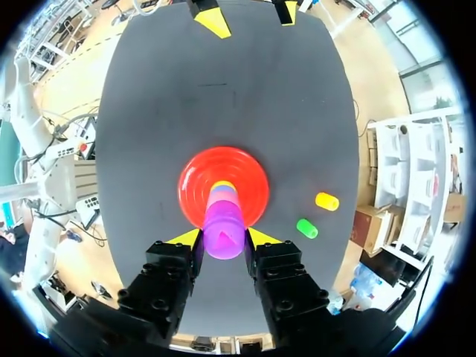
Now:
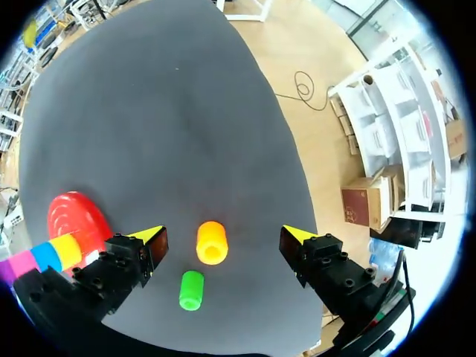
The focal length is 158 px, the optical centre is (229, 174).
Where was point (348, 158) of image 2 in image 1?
[365, 185]
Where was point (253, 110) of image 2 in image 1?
[352, 145]
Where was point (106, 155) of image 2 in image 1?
[279, 134]
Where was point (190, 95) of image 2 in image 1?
[331, 124]
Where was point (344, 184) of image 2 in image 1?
[357, 205]
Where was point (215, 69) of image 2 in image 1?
[342, 113]
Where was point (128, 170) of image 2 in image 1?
[294, 151]
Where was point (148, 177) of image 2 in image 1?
[305, 160]
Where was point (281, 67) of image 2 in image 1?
hidden
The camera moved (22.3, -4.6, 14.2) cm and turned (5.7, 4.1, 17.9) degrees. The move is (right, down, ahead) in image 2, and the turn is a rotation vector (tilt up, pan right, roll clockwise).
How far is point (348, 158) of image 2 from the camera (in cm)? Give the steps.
Match in image 1: (365, 185)
Lens distortion: too large to triangulate
Estimated depth ≈ 102.4 cm
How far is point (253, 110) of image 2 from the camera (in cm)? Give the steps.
Match in image 1: (352, 145)
Lens distortion: too large to triangulate
Estimated depth ≈ 18.8 cm
